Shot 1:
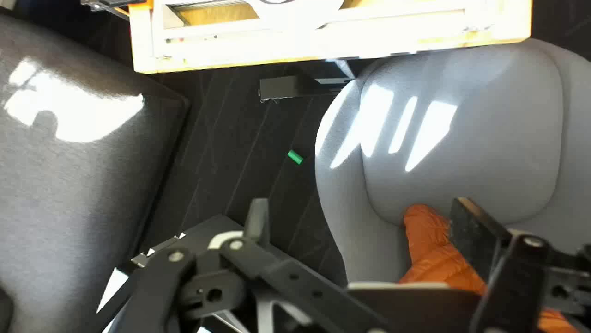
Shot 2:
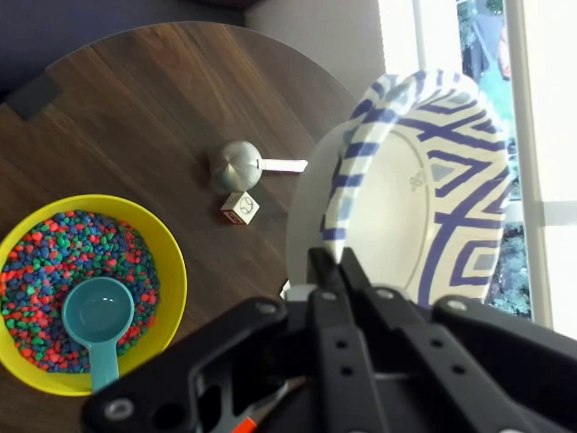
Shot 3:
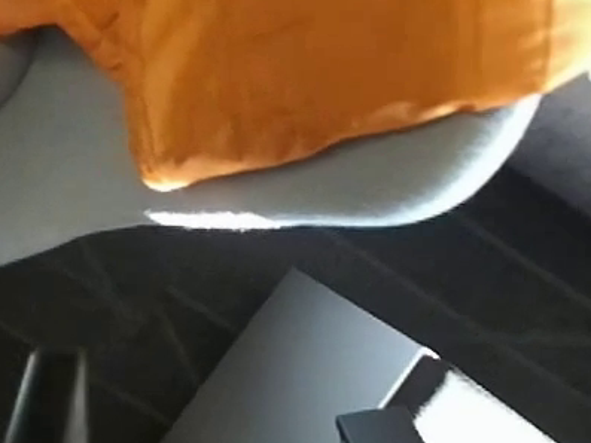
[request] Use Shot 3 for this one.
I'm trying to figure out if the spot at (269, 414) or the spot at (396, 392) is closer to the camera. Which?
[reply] Looking at the spot at (269, 414) and the spot at (396, 392), what sits nearer the lens is the spot at (396, 392).
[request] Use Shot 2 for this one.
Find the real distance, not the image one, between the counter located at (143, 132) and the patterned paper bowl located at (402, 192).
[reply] Straight-line distance, the counter located at (143, 132) to the patterned paper bowl located at (402, 192): 34.4 centimeters.
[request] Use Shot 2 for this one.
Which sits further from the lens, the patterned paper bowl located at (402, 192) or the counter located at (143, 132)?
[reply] Of the counter located at (143, 132) and the patterned paper bowl located at (402, 192), the more remote from the camera is the counter.
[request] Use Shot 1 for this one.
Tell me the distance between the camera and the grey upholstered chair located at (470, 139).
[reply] The camera is separated from the grey upholstered chair located at (470, 139) by 79.6 centimeters.
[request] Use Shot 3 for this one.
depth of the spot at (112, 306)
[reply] The spot at (112, 306) lies at roughly 131.0 centimeters from the camera.
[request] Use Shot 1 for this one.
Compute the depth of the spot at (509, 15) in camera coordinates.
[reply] Relative to the camera, the spot at (509, 15) sits at a depth of 45.3 centimeters.
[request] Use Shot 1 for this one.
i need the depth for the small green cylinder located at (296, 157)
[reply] The picture puts the small green cylinder located at (296, 157) at a depth of 128.3 centimeters.
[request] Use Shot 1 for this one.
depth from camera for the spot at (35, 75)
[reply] By my estimate, the spot at (35, 75) is 101.0 centimeters from the camera.
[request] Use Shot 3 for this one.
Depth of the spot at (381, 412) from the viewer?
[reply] The distance between the lens and the spot at (381, 412) is 77.9 centimeters.
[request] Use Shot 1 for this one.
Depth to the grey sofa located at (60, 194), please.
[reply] The scene depth at the grey sofa located at (60, 194) is 106.5 centimeters.
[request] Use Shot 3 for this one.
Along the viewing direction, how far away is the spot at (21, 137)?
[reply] The range from the camera to the spot at (21, 137) is 92.3 centimeters.
